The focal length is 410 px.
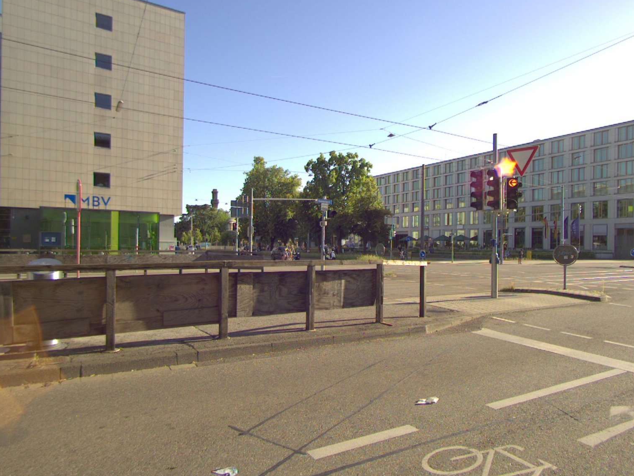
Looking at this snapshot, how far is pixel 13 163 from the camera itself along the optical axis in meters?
32.1

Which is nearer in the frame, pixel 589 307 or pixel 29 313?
pixel 29 313

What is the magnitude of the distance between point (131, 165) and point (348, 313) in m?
34.4

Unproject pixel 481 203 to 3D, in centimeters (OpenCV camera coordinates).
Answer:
(451, -90, 1142)

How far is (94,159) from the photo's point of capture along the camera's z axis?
3508cm

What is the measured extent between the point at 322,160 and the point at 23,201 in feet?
141

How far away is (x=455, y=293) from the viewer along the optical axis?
1194 centimetres

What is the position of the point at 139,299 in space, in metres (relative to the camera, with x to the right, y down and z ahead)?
(-2.27, 0.75, 5.19)

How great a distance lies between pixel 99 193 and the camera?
3531 centimetres

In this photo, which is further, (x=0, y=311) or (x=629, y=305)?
(x=629, y=305)

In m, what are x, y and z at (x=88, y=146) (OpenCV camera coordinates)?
(-19.57, -7.52, 34.84)

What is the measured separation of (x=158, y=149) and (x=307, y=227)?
3775cm

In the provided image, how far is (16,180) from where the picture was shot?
106 ft

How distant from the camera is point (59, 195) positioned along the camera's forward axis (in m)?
33.7

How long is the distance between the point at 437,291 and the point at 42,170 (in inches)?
1331

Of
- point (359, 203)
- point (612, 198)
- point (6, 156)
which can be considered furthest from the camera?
point (612, 198)

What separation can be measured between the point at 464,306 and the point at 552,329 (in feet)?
7.15

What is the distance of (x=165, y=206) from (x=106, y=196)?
21.8ft

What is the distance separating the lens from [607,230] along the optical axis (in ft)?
244

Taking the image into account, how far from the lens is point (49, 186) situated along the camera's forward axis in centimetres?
3336

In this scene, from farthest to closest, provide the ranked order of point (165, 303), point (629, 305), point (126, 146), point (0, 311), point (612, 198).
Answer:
point (612, 198)
point (126, 146)
point (629, 305)
point (165, 303)
point (0, 311)

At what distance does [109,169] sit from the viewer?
35.7 m

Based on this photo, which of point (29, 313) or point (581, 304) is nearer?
point (29, 313)
